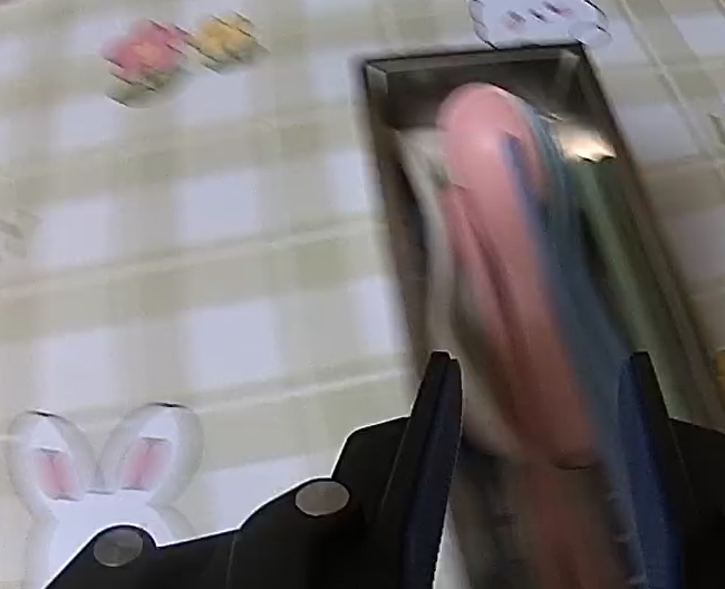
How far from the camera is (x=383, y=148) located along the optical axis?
0.794 ft

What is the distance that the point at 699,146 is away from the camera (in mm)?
286

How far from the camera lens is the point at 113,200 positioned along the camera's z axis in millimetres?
288

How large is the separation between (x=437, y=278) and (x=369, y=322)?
0.037 m

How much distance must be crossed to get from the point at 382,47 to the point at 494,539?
229 mm

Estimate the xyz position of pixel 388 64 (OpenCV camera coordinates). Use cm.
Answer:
(0.8, -9.0, 26.1)

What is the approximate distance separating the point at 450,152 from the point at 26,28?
0.263 metres

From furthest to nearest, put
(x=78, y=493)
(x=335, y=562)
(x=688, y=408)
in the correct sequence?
(x=78, y=493)
(x=688, y=408)
(x=335, y=562)

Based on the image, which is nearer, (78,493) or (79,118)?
(78,493)

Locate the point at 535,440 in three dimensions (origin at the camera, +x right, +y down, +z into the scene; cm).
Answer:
(5.6, 5.0, 22.3)

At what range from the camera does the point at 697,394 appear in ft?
0.658

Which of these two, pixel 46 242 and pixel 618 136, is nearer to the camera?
pixel 618 136

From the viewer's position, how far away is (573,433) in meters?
0.219

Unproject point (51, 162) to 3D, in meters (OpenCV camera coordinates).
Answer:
(-0.150, -0.055, 0.299)

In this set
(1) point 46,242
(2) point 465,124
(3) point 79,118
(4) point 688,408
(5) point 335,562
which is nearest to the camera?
(5) point 335,562

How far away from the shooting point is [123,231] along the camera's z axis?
28.1cm

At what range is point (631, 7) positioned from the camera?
13.03 inches

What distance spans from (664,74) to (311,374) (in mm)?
226

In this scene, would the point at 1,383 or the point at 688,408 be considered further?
the point at 1,383

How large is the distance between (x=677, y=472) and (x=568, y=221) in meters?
0.172

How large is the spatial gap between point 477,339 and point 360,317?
48mm

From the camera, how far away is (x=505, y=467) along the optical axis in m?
0.224

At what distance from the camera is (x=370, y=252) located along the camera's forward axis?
270 mm
